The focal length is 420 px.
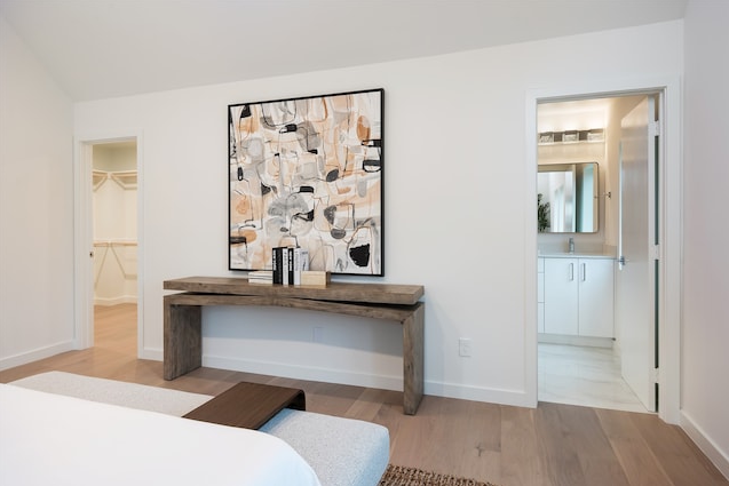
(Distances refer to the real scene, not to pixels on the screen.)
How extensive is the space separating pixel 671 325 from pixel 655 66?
145cm

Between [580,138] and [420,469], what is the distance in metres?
3.84

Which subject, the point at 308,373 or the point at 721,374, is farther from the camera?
the point at 308,373

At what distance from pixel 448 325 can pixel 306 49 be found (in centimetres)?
210

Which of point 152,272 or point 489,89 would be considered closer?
point 489,89

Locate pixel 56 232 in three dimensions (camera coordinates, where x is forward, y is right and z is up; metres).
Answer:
(3.64, -2.70, 0.09)

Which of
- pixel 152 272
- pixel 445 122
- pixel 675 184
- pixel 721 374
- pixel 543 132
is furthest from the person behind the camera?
pixel 543 132

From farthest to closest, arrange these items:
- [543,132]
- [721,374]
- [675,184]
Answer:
[543,132], [675,184], [721,374]

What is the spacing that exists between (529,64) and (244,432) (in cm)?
257

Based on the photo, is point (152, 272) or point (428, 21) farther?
point (152, 272)

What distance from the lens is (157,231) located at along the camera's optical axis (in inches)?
138

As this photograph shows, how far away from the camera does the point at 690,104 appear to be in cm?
222

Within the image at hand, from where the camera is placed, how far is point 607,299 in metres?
3.83

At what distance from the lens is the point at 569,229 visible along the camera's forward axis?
173 inches

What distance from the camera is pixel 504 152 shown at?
261 centimetres

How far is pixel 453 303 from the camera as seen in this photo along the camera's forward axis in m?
2.73

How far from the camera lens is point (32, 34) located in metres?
3.28

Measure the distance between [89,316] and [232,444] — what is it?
3732 millimetres

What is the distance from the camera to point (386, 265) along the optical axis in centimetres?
287

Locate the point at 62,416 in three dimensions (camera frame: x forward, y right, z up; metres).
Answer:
(1.02, -0.74, -0.43)

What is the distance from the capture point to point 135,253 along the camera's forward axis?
20.5 ft

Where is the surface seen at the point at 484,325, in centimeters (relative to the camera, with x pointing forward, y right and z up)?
(267, 77, -53)

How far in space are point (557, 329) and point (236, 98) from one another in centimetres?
352
